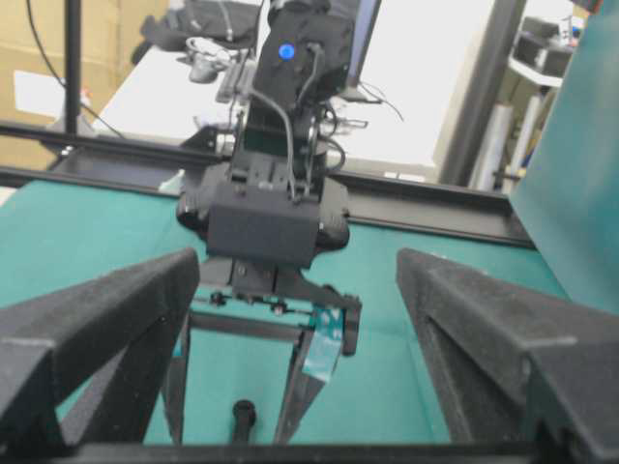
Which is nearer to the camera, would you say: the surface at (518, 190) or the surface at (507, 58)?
The surface at (518, 190)
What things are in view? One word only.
Robot
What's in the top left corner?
Brown cardboard
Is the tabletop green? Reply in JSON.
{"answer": "yes"}
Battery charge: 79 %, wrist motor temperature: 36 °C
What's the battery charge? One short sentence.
The battery charge is 79 %.
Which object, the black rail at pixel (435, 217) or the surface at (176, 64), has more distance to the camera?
The surface at (176, 64)
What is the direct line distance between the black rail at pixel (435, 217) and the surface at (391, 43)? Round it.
~2.0 m
